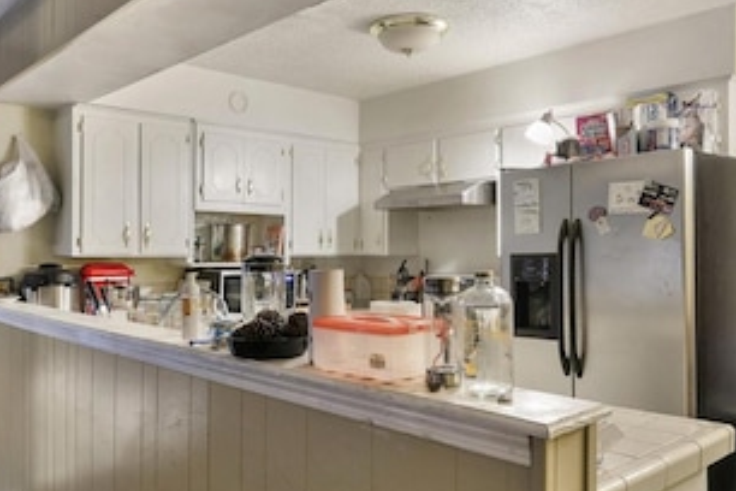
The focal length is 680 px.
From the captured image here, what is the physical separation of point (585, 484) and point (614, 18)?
282 centimetres

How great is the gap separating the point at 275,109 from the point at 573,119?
1937mm

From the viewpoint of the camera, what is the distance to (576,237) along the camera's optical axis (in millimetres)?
3147

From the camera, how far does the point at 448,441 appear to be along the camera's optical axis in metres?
1.12

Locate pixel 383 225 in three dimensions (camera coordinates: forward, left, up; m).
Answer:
(4.92, -0.11, 0.15)

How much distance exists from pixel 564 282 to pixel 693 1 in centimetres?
138

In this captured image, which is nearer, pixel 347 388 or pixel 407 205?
pixel 347 388

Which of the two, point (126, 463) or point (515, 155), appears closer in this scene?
point (126, 463)

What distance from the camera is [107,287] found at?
367 centimetres

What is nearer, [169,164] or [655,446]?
[655,446]

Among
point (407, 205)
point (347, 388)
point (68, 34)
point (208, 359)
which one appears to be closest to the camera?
point (347, 388)

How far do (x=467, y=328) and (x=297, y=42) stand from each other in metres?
2.79

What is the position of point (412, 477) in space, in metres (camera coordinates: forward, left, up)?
(1.20, -0.08, -0.41)

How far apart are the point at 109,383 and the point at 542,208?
2116mm

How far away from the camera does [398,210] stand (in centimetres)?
493

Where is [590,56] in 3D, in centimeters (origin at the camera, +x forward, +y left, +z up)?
(369, -119, 101)

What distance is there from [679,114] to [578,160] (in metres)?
0.51

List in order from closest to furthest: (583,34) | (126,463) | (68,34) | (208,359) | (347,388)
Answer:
(347,388)
(208,359)
(126,463)
(68,34)
(583,34)

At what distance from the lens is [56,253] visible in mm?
3736

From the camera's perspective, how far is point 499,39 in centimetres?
366

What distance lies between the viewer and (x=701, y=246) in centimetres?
288

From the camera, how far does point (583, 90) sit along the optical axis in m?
3.72

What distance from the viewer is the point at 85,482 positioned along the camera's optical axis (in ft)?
7.65
